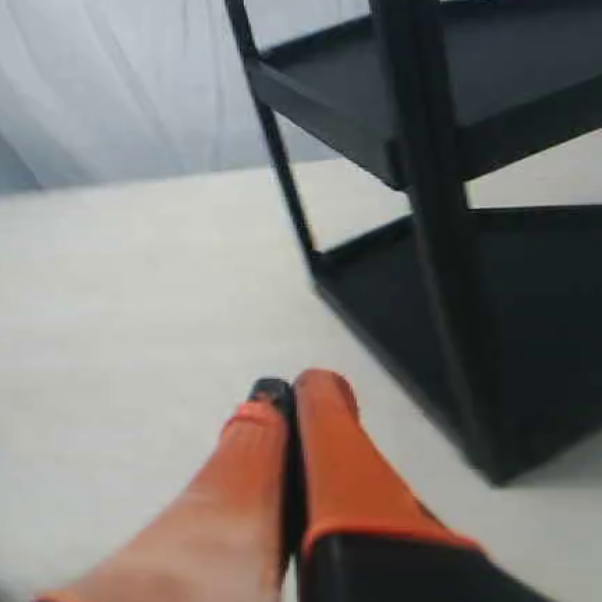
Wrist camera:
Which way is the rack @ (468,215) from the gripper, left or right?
right

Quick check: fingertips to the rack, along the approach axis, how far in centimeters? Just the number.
15.2

